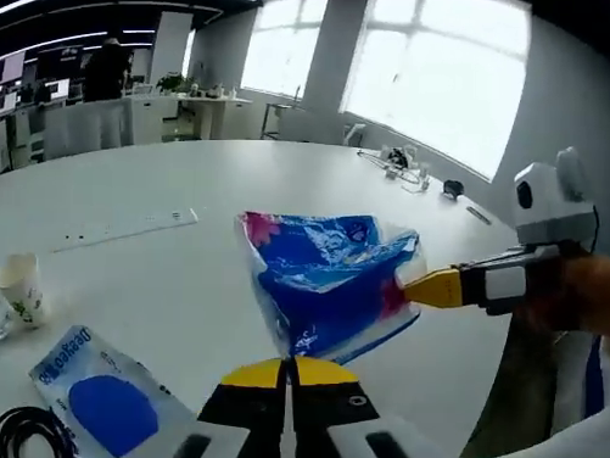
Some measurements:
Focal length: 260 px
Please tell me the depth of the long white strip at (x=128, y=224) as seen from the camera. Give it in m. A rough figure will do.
0.40 m

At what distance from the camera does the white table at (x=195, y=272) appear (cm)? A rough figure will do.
35 cm

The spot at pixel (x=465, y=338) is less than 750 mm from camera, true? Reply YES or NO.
YES

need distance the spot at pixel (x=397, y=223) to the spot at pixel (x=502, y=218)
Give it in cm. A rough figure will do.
159 cm

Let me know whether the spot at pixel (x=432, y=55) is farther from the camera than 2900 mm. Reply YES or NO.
NO

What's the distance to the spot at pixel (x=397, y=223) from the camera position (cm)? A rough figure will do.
70 cm

